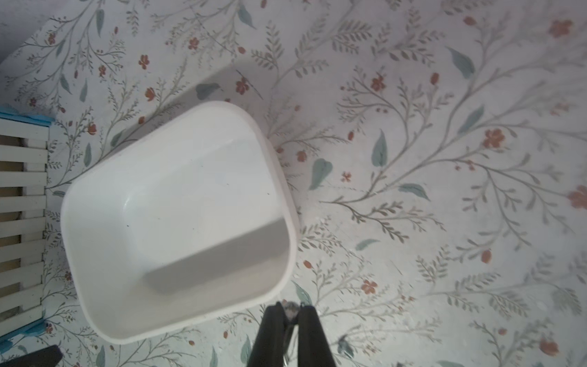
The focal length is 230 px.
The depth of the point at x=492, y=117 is 8 in.
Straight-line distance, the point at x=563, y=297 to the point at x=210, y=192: 13 in.
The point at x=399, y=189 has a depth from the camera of 9 in.
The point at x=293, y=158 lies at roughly 10 in from the camera.
